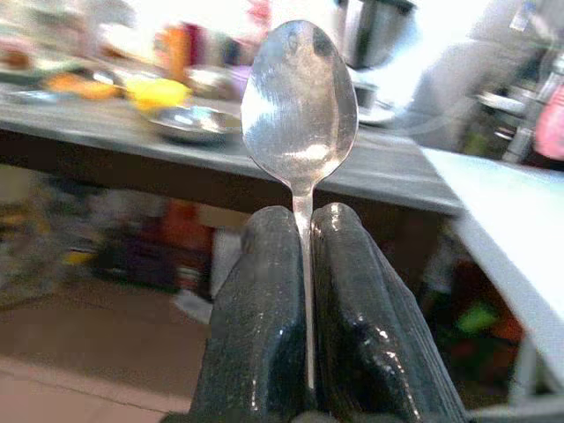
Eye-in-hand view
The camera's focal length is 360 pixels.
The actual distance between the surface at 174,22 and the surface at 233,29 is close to 18.9 centimetres.
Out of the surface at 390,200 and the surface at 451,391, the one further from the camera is the surface at 390,200.
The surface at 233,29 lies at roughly 110.7 centimetres from the camera.
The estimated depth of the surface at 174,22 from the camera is 112.2 centimetres.
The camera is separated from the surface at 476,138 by 100.9 centimetres.
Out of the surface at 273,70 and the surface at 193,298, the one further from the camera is the surface at 193,298.
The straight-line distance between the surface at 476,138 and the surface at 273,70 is 105.2 centimetres.
